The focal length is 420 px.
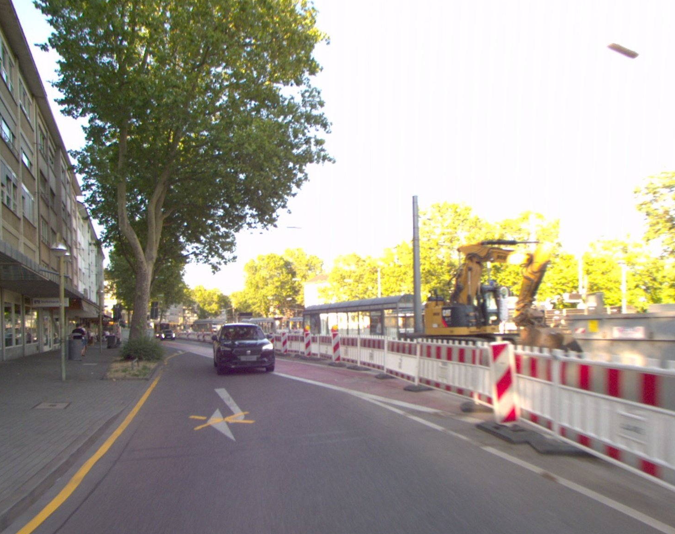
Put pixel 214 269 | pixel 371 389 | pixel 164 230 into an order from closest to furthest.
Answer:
pixel 371 389, pixel 164 230, pixel 214 269

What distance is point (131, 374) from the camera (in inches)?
499

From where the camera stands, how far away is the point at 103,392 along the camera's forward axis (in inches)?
386

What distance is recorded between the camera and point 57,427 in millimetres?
6076

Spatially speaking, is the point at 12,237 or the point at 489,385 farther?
the point at 12,237

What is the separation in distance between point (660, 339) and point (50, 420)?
555 inches

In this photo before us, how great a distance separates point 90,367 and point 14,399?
683 centimetres

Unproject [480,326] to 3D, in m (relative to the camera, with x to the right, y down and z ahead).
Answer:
(5.44, 2.41, 16.89)

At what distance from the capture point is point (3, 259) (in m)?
9.20

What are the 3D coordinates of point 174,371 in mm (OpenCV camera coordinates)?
(-6227, 3931, 14883)

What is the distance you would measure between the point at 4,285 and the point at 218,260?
61.0ft

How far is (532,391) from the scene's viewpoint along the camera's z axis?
5.11 metres

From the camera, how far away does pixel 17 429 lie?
5909 mm

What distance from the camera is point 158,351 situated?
16.5 m

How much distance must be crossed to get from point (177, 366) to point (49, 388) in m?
6.67

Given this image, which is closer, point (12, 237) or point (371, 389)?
point (371, 389)

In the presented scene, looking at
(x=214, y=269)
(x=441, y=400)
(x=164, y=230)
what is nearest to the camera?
(x=441, y=400)

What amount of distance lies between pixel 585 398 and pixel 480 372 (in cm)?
245

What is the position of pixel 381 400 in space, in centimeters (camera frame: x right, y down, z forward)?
(88, 277, 852)

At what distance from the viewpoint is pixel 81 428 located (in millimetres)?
6137

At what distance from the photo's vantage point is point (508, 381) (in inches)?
210

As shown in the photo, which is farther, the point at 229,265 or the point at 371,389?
the point at 229,265

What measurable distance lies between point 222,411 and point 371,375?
5706mm
